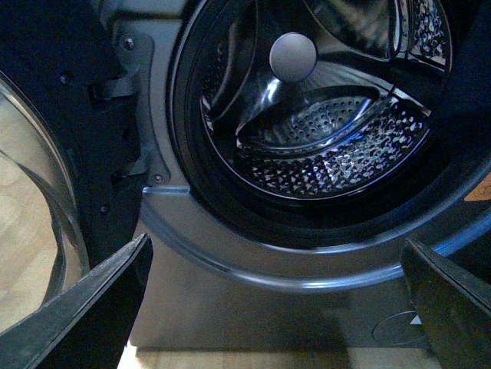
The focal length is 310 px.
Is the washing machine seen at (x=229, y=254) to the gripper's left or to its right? left
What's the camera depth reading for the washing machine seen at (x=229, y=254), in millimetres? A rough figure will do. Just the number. 448
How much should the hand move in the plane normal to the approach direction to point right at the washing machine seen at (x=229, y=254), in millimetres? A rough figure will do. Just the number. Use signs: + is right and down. [-33, 239]
